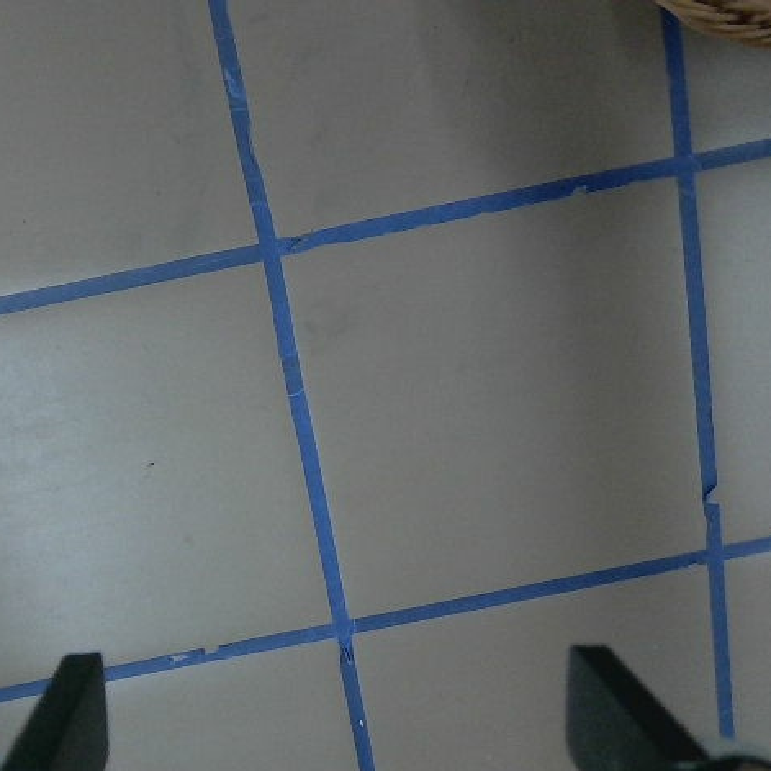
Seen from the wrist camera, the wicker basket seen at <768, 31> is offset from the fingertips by 21 cm to the right.
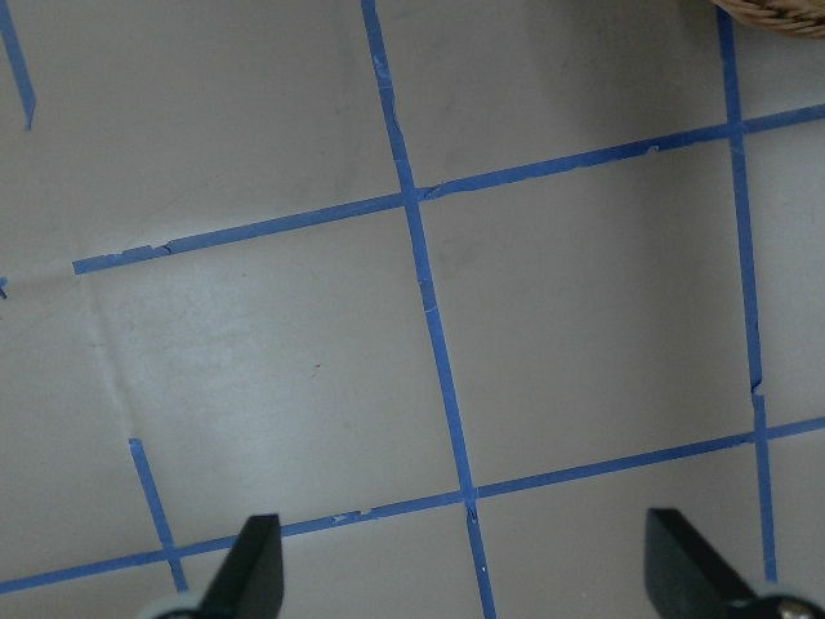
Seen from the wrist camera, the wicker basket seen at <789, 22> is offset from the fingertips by 20 cm to the right.
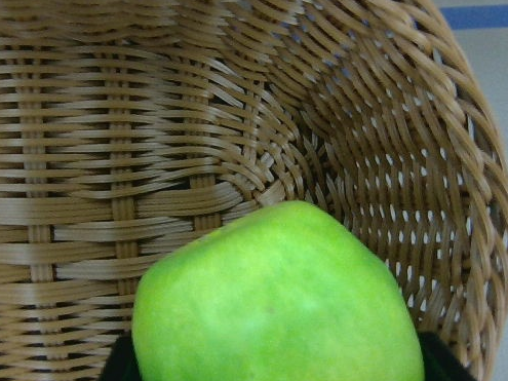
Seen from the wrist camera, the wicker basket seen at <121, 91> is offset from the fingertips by 6 cm to the left.
